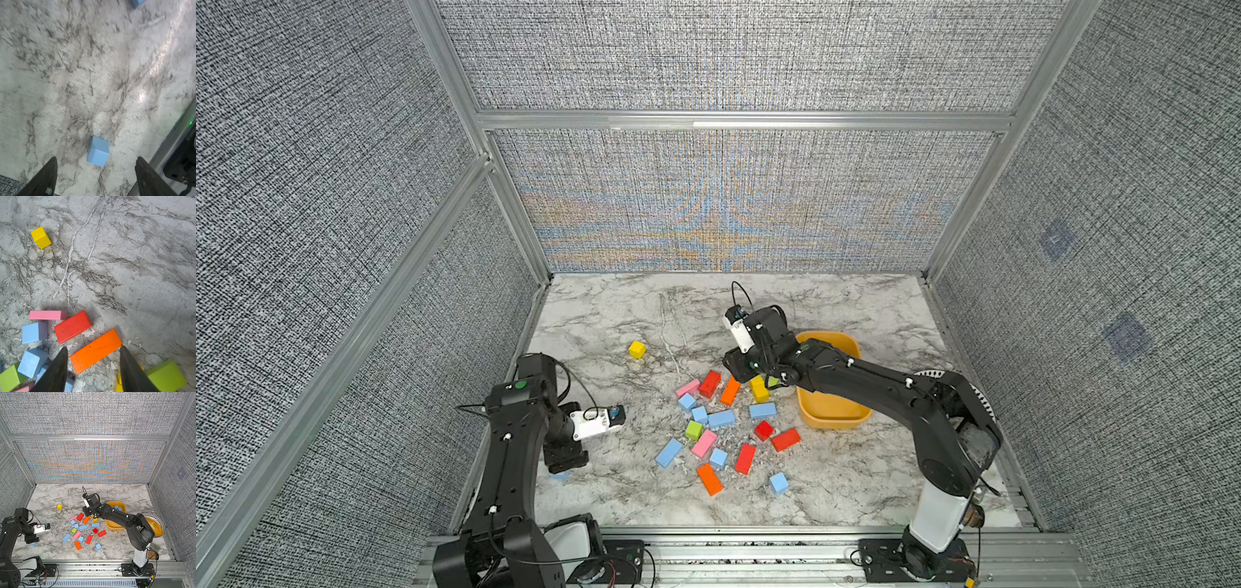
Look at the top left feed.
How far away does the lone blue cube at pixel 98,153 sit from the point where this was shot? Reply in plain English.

Its depth is about 17.4 centimeters.

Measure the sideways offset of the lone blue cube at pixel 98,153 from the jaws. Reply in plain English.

I'd say 0.6 centimeters to the right.

